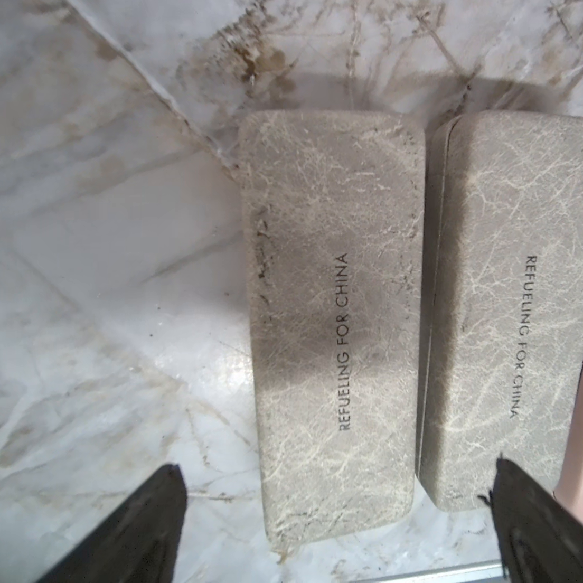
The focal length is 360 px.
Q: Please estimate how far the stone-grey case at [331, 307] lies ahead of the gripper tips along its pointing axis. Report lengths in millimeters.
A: 48 mm
